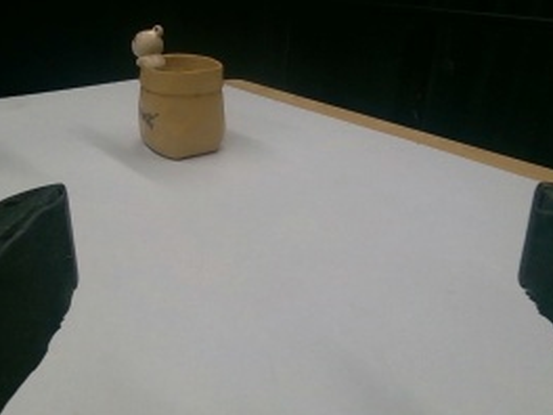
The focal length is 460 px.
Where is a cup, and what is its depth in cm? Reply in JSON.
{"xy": [179, 97], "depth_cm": 37.4}
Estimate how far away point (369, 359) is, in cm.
19.9
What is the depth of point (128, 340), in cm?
20.3
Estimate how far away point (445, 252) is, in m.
0.28
